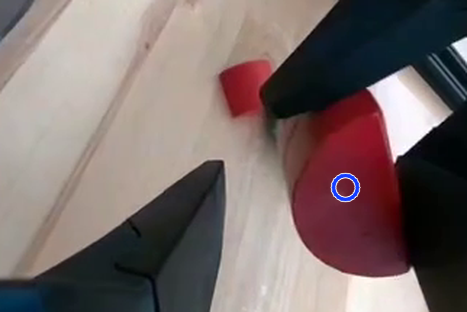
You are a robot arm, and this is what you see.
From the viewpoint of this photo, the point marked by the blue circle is 96 millimetres away.
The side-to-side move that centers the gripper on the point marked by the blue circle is 7 millimetres to the right.
